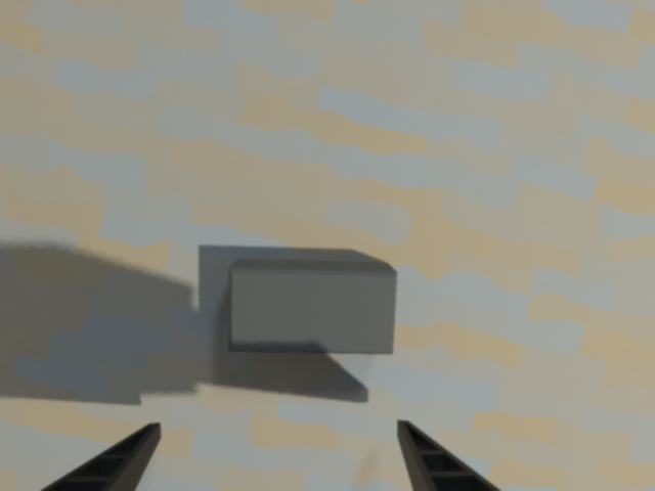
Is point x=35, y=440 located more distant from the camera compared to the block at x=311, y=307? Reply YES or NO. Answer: YES
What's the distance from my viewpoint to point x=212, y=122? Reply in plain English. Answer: The z-distance from the camera to point x=212, y=122 is 166 mm.
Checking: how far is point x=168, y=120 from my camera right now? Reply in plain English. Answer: Point x=168, y=120 lies at roughly 165 mm from the camera.
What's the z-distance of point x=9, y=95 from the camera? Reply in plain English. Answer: Seen from the camera, point x=9, y=95 lies at a depth of 162 mm.
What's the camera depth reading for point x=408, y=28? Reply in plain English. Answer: The distance from the camera to point x=408, y=28 is 164 mm.
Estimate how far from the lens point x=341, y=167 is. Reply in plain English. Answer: Point x=341, y=167 appears at a camera distance of 169 mm.
